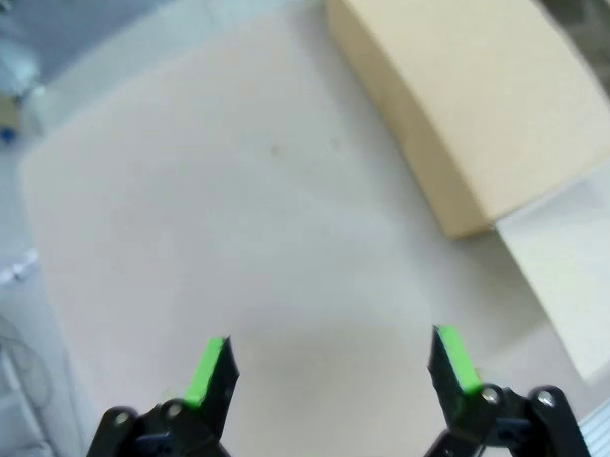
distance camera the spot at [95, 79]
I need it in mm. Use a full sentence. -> Judging by eye, the spot at [95, 79] is 1365 mm from the camera.
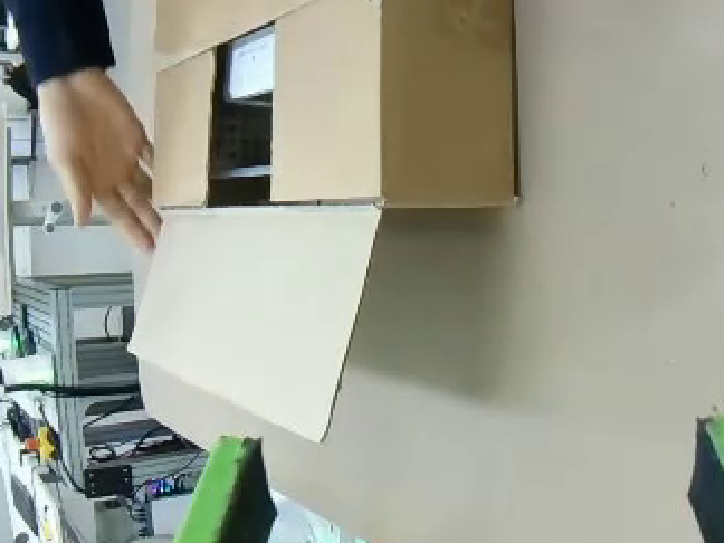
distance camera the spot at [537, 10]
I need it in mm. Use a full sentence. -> Judging by eye, the spot at [537, 10] is 460 mm from the camera.
